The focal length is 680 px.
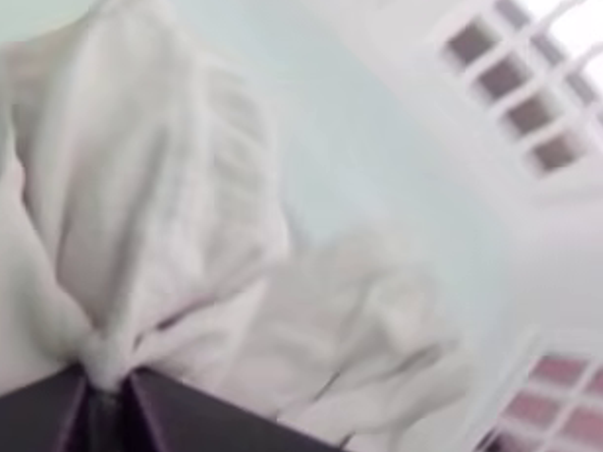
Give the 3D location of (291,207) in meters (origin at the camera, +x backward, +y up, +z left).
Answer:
(-0.298, 0.008, 0.004)

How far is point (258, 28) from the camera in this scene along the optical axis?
30.6 centimetres

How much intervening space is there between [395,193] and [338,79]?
0.06 m

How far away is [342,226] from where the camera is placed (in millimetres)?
303

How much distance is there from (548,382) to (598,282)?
4.8 centimetres

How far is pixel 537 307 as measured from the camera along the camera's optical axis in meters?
0.31

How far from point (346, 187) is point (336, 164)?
0.037ft

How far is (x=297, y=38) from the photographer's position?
31.0cm

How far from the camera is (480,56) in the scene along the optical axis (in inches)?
11.28

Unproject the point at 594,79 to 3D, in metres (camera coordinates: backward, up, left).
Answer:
(-0.254, 0.056, -0.122)

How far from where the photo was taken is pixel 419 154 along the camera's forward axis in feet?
1.05

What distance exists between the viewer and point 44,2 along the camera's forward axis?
10.86 inches

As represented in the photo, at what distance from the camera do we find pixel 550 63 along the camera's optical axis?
0.27 meters

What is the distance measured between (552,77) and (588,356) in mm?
114

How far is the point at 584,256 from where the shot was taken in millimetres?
294

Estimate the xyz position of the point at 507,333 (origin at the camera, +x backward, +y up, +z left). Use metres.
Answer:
(-0.314, -0.050, -0.101)
